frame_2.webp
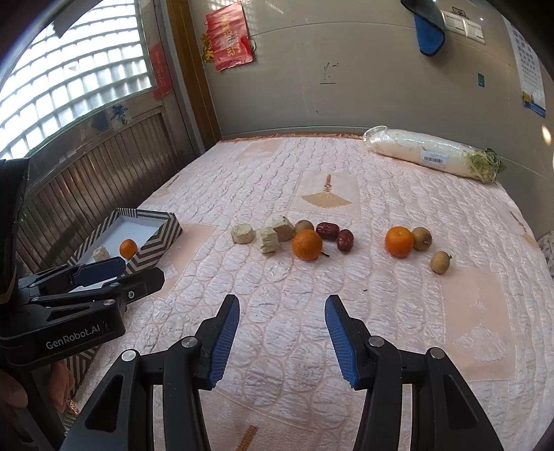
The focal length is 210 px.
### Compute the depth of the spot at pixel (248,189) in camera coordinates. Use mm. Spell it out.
Three hundred seventy millimetres.

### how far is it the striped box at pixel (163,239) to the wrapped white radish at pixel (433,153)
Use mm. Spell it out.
Five hundred four millimetres.

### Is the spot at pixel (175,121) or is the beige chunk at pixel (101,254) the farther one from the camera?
The spot at pixel (175,121).

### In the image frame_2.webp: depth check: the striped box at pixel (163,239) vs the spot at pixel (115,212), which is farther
The spot at pixel (115,212).

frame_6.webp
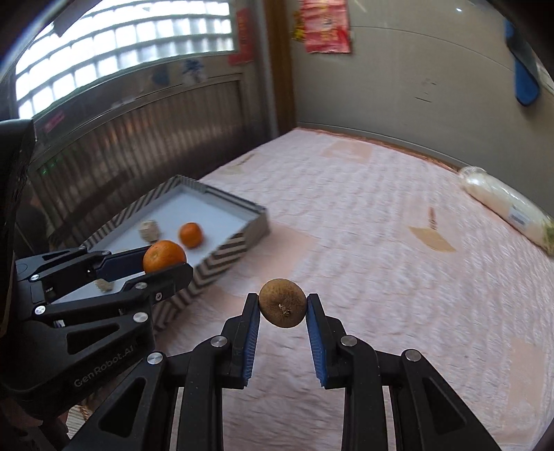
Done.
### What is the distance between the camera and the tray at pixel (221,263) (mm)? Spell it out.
Two hundred seventeen millimetres.

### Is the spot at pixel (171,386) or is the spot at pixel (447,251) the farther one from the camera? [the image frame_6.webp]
The spot at pixel (447,251).

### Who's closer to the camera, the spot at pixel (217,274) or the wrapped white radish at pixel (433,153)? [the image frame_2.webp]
The spot at pixel (217,274).

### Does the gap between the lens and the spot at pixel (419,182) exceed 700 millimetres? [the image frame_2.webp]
No.

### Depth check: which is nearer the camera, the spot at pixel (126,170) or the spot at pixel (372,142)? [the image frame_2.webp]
The spot at pixel (372,142).

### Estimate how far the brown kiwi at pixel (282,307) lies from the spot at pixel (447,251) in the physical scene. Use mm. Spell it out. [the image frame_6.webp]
Two hundred fifty millimetres.

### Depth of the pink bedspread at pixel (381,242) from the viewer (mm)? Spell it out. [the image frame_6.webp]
Two hundred forty-one millimetres.

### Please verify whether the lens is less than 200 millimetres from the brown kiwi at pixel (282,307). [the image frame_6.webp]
Yes.

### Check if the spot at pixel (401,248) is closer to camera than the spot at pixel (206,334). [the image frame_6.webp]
No.

